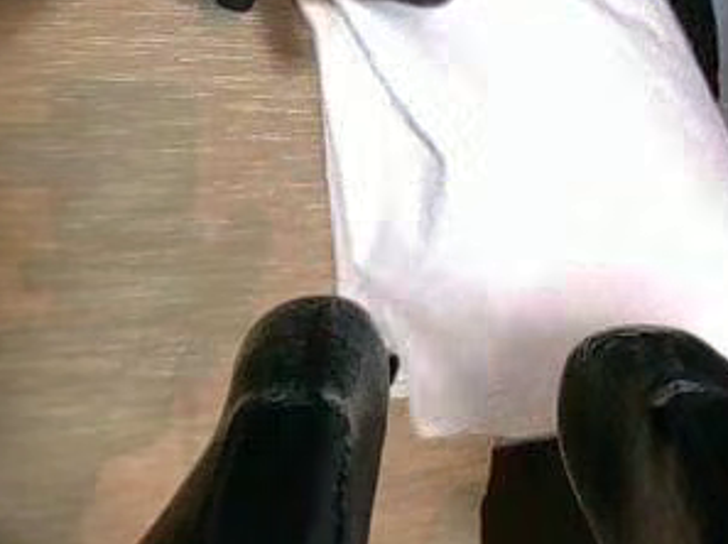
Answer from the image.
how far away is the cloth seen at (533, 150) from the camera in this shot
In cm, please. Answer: About 34.5 cm
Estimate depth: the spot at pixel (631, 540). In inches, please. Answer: About 3.3 in
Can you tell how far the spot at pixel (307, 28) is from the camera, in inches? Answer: About 13.5 in
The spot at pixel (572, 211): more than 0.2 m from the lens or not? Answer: Yes
